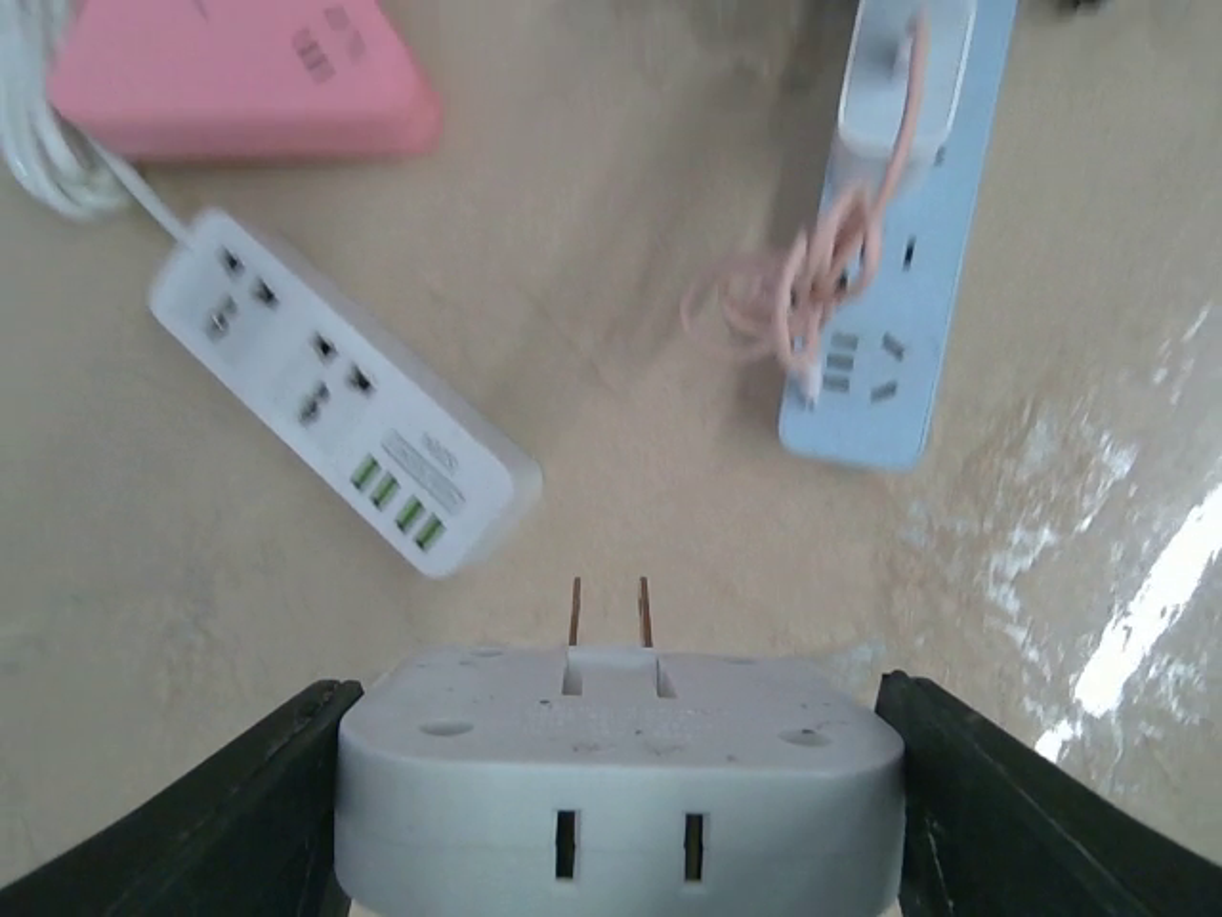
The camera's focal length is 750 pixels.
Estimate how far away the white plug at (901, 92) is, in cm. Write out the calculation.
Physical size ≈ 2.8 cm
Opposite edges: (845, 81), (957, 103)
Apparent size = √((957 − 845)² + (103 − 81)²) = 114 px
Depth = focal length × physical size ÷ apparent size = 750 × 2.8 ÷ 114 = 18.4 cm
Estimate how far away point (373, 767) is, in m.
0.074
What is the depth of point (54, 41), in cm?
29.5
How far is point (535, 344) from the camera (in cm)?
27.8
